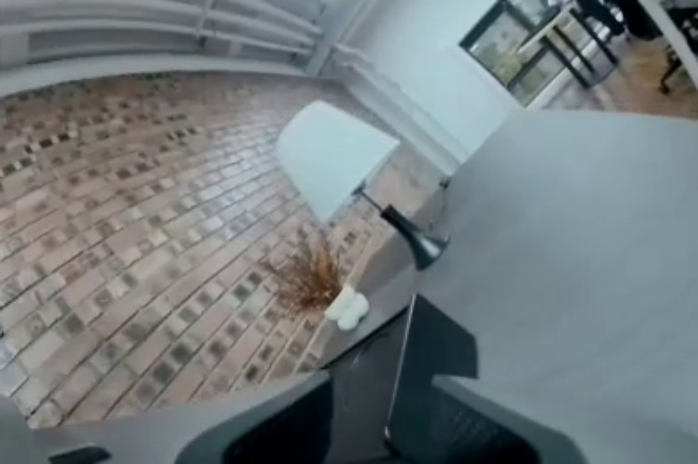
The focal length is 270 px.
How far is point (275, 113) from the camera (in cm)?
169.1
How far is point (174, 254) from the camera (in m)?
0.71
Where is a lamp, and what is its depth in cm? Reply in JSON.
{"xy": [327, 150], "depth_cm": 43.0}
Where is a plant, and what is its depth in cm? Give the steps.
Location: (311, 281)
Opposite edges: (277, 300), (335, 250)
Size in pixels = sqrt((335 - 277)^2 + (300 - 250)^2) = 77 px
Physical size ≈ 18.4 cm
Distance from the camera = focal length * physical size / size in pixels = 270 * 18.4 / 77 = 64.5 cm
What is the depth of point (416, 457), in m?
0.14
